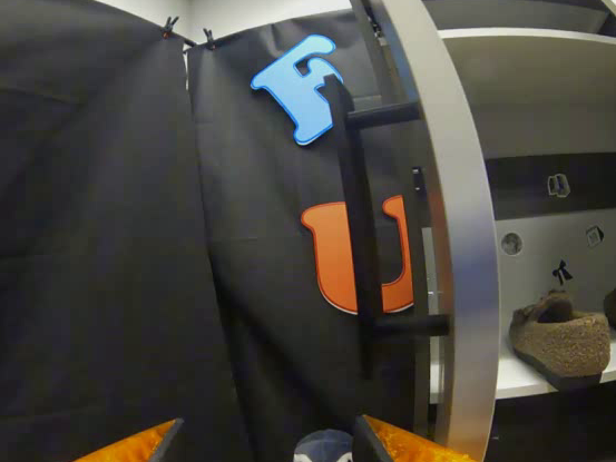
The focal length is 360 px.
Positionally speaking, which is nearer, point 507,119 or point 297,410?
point 507,119

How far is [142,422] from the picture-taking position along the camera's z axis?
52.0cm

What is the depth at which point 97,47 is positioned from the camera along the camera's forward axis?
0.523m

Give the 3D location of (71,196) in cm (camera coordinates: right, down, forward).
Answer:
(-37.9, -7.5, 48.6)

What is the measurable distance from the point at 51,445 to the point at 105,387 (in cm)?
16.0

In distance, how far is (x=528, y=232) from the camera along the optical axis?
1.715ft

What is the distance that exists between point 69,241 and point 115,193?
0.134 metres

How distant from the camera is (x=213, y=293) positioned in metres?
0.747

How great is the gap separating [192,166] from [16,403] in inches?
24.63

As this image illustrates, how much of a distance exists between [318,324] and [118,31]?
34.72 inches

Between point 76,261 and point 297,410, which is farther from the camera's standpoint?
point 297,410

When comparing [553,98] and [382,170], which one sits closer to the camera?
[553,98]

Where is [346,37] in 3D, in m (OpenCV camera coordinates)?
(0.101, -0.534, 0.740)

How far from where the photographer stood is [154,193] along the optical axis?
25.24 inches

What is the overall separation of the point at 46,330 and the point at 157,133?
476mm

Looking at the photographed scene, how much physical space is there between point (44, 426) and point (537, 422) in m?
0.865

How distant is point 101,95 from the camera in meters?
0.541

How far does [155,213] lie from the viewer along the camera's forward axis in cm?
63.9

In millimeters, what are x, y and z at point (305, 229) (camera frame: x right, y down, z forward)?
(-5, -3, 808)

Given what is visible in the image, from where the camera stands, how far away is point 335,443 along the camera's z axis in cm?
41.8

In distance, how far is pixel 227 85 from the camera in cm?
80.9
